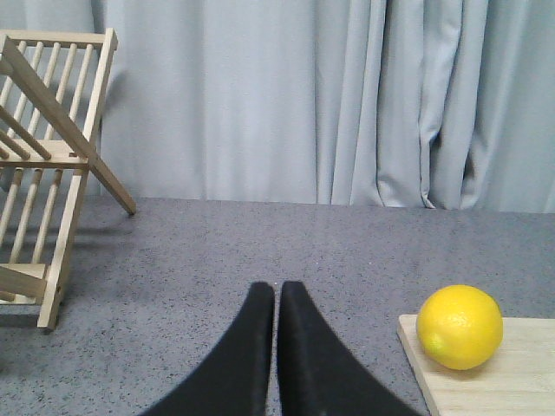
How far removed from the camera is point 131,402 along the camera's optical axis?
352 mm

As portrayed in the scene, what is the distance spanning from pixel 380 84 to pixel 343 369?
0.66 metres

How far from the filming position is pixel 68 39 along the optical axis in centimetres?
58.4

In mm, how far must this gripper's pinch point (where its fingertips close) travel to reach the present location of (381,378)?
317

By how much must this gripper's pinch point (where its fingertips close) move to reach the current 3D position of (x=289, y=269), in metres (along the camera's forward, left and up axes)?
(0.432, -0.015, -0.068)

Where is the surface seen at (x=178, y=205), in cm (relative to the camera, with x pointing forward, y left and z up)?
(71.6, 16.7, -2.6)

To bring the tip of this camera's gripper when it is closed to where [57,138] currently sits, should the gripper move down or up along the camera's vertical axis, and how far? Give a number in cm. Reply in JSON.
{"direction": "up", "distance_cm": 10.1}

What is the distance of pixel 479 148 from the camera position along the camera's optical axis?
71.7 centimetres

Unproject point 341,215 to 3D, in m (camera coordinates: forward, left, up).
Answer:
(0.709, -0.105, -0.041)

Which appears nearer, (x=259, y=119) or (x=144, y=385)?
(x=144, y=385)

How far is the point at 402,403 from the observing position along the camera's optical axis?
2.58 inches

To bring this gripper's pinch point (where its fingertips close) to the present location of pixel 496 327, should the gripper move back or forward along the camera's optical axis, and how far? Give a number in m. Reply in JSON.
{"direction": "forward", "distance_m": 0.241}

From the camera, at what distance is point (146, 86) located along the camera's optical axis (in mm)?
665

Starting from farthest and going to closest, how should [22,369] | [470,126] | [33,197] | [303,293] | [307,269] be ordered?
[470,126] → [307,269] → [33,197] → [22,369] → [303,293]

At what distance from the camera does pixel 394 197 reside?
29.83 inches

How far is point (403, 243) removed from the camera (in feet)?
2.06

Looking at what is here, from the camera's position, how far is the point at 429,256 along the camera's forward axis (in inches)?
23.53

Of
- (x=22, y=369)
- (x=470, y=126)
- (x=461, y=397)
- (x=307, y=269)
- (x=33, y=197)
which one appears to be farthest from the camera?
(x=470, y=126)

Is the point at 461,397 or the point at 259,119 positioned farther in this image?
the point at 259,119

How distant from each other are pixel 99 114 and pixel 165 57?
0.528ft

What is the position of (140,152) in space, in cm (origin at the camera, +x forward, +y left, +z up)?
(71.0, 22.7, 6.2)

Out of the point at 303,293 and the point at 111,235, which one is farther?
the point at 111,235

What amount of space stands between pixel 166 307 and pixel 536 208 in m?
0.66

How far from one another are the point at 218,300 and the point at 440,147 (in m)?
0.45

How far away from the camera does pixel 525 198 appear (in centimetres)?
76.7

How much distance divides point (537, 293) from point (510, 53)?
359 millimetres

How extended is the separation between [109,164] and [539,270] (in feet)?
2.17
